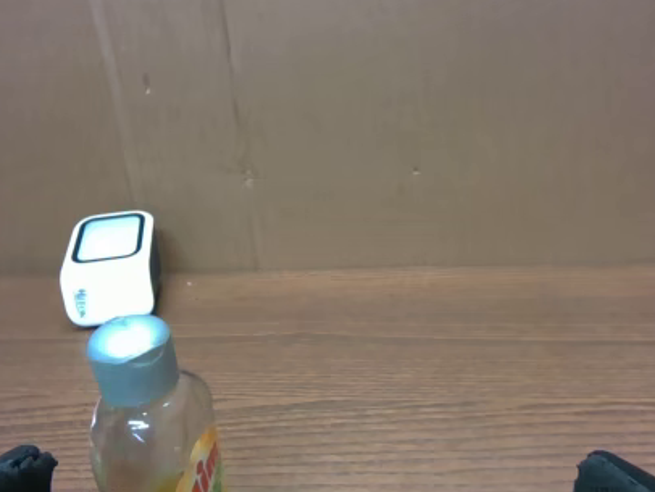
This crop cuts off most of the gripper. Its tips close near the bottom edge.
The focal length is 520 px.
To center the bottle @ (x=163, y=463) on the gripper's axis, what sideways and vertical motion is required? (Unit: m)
left: 0.064 m, then down: 0.078 m

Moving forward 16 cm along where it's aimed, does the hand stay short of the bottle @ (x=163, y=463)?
nope

